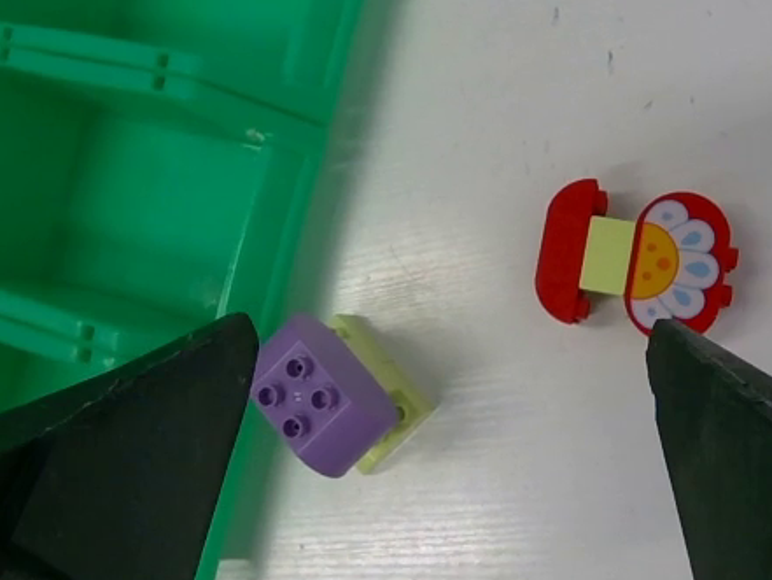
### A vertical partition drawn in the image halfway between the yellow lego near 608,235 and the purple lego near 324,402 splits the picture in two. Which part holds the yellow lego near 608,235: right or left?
right

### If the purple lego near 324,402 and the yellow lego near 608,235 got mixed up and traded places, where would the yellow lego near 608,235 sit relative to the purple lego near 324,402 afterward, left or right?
left

